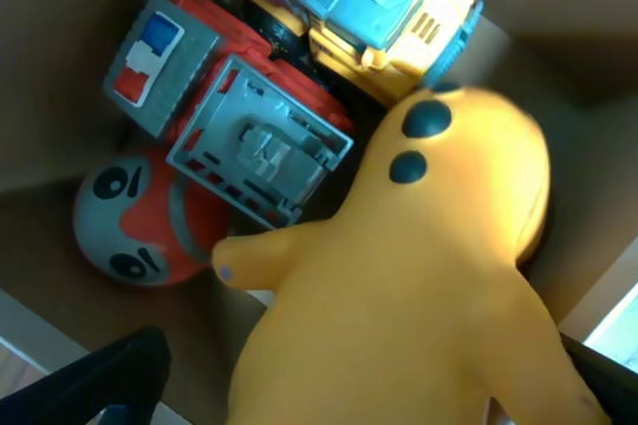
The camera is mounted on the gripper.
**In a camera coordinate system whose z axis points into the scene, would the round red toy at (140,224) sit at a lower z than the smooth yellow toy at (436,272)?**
no

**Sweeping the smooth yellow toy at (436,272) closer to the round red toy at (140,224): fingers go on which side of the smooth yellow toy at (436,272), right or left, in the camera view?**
right

